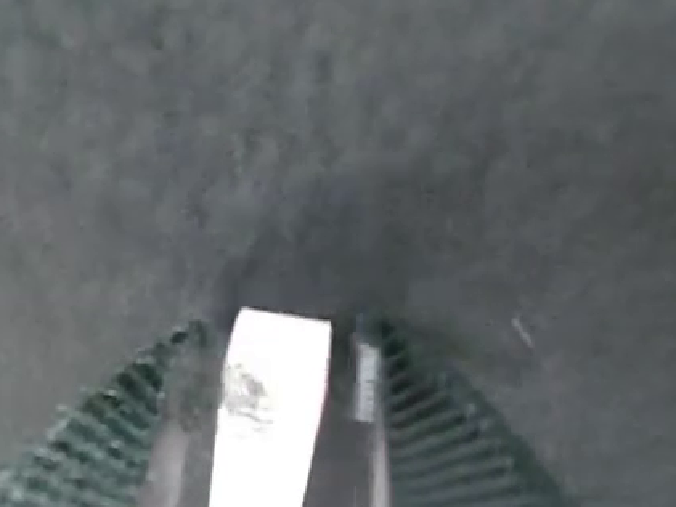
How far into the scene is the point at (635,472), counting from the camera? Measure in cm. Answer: approximately 14 centimeters
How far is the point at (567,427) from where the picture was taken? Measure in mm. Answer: approximately 134 millimeters
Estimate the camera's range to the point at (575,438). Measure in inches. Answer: approximately 5 inches
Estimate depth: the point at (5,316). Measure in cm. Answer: approximately 13 centimeters
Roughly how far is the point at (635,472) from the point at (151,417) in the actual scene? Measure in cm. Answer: approximately 9 centimeters
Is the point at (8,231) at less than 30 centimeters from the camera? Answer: yes
